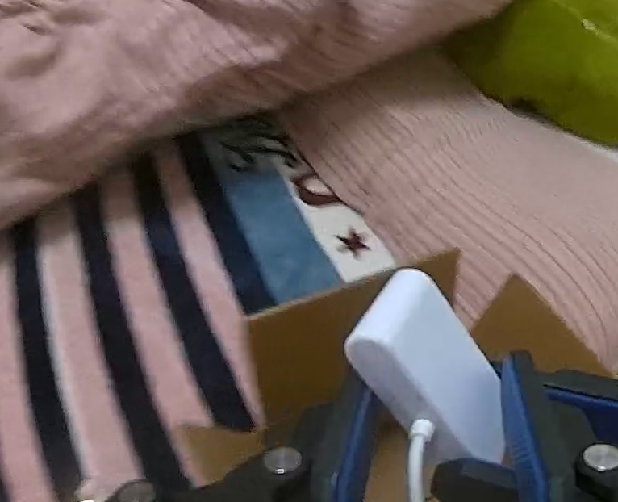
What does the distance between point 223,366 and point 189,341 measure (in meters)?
0.035

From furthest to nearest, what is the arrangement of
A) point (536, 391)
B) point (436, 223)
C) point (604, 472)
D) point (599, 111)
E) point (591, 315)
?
point (599, 111) → point (436, 223) → point (591, 315) → point (536, 391) → point (604, 472)

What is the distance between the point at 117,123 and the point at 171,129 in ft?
0.342

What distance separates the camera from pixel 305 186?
533mm

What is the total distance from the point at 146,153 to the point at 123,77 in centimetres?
14.9

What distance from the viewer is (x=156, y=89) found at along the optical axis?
398 mm

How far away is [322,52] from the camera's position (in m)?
0.473

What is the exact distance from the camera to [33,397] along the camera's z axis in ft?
1.072

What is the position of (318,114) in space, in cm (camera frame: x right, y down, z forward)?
(0.7, -15.3, 54.7)

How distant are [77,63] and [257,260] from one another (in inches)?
9.71

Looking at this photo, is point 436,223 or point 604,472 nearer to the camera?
point 604,472

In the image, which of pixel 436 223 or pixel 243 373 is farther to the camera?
pixel 436 223

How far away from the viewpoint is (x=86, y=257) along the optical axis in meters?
0.425

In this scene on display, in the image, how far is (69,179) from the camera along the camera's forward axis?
1.336ft

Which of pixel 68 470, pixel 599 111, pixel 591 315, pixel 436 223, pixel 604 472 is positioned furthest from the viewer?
pixel 599 111

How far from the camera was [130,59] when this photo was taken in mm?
390

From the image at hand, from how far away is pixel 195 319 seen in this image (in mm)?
405

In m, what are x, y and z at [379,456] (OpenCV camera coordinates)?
(0.046, 0.151, 0.341)

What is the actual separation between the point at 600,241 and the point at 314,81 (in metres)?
0.336

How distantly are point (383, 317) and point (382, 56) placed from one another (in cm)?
45.8

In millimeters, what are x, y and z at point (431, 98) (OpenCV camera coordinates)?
(141, -184, 560)

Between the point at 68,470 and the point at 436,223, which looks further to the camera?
the point at 436,223

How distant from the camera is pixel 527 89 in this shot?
1.775 feet
